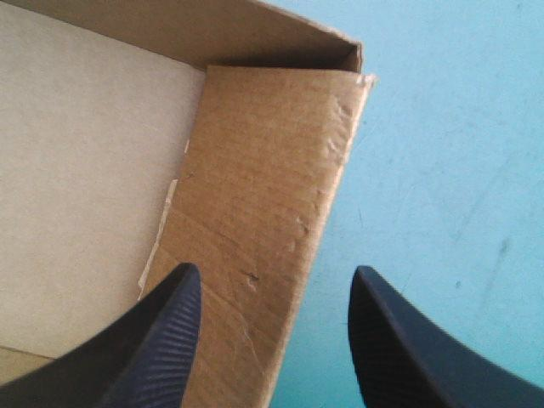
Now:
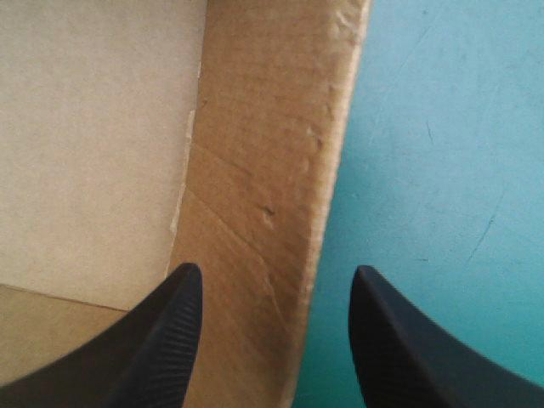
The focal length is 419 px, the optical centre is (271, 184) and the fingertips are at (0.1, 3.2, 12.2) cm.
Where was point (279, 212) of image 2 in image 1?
[264, 279]
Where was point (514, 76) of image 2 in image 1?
[425, 181]
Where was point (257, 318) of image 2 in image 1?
[234, 364]
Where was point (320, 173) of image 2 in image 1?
[305, 253]
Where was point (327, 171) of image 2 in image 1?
[310, 252]
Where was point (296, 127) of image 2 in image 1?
[286, 214]
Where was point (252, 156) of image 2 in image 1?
[241, 230]
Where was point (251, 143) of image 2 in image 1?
[240, 219]
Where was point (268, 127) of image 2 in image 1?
[259, 210]
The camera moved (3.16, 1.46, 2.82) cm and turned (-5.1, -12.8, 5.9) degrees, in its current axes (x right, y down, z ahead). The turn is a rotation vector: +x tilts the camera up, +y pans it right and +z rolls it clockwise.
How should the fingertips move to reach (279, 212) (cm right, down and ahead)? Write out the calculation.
In image 1: (264, 279)
Lens distortion: small
Corrected for the turn = (264, 279) rotated by (5.1, 12.8, -5.9) degrees = (366, 238)
Parallax in x = 366 - 279 = 87 px
Pixels from centre = 366 - 271 = 95 px
Depth = (focal length * move right - pixels from centre * move ahead) / parallax = (419 * 3.16 - 95 * 2.82) / 87 = (1324.04 - 267.9) / 87 = 1056.14 / 87 = 12.1 cm
Right of the camera = (x - centre x) * depth / focal length = (279 - 271) * 12.1 / 419 = 0.2 cm
Down from the camera = (y - centre y) * depth / focal length = (212 - 184) * 12.1 / 419 = 0.8 cm
Offset = (right, down, depth) - fingertips = (0.2, 0.8, 12.1) - (0.1, 3.2, 12.2) = (0.1, -2.4, -0.1) cm
Is that point where the fingertips would close? no
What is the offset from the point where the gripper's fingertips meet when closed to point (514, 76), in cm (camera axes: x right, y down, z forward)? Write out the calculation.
In image 1: (425, 181)
Lens distortion: small
Corrected for the turn = (425, 181) rotated by (5.1, 12.8, -5.9) degrees = (541, 118)
Parallax in y = 118 - 76 = 42 px
Pixels from centre = 118 - 184 = -66 px
Depth = (focal length * move down - pixels from centre * move ahead) / parallax = (419 * 1.46 - (-66) * 2.82) / 42 = (611.74 - (-186.12)) / 42 = 797.86 / 42 = 19.0 cm
Right of the camera ~ 10.9 cm
Down from the camera ~ -4.8 cm
Offset = (right, down, depth) - fingertips = (10.9, -4.8, 19.0) - (0.1, 3.2, 12.2) = (10.8, -8.0, 6.8) cm
Is that point where the fingertips would close? no
